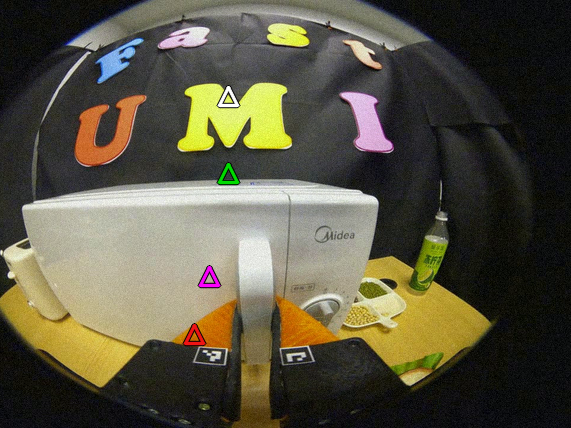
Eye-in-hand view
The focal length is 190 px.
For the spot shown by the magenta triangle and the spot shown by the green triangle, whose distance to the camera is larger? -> spot shown by the green triangle
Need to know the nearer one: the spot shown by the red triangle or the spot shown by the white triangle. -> spot shown by the red triangle
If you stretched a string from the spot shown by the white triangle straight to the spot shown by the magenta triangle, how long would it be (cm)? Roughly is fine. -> 58
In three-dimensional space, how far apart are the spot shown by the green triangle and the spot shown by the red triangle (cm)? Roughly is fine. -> 49
